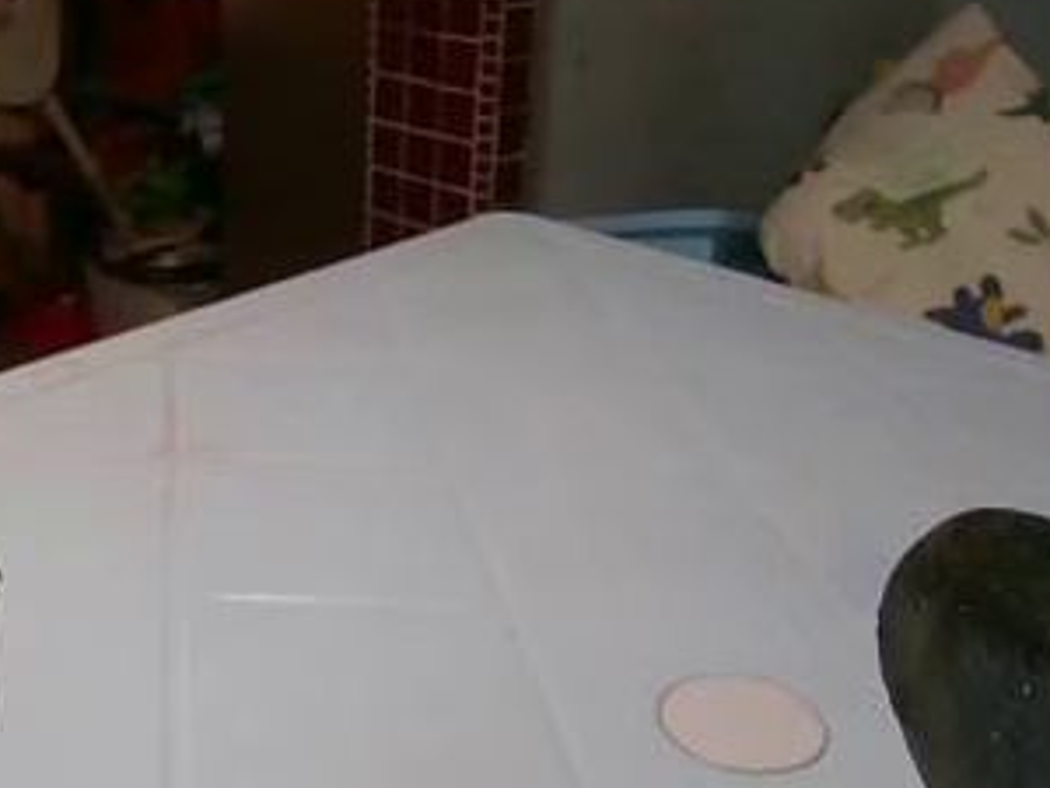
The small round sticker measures 50 millimetres across.
